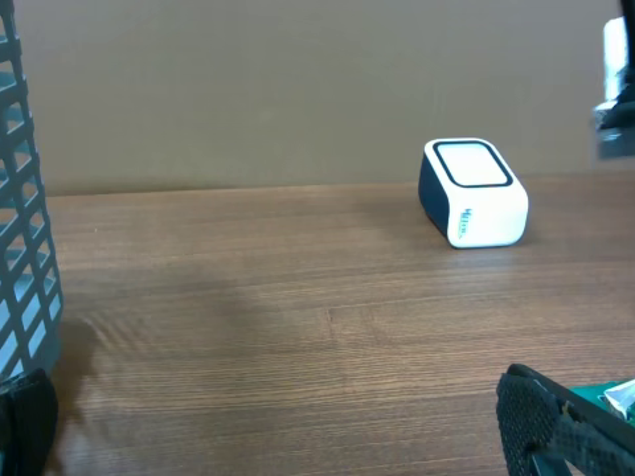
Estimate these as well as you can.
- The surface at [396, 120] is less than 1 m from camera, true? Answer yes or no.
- Yes.
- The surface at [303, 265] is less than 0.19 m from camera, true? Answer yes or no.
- No.
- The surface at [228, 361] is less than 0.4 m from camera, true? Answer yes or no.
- Yes.
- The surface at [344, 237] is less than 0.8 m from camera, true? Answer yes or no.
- Yes.
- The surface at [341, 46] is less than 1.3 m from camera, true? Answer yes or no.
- Yes.
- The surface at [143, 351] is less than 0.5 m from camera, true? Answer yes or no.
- Yes.
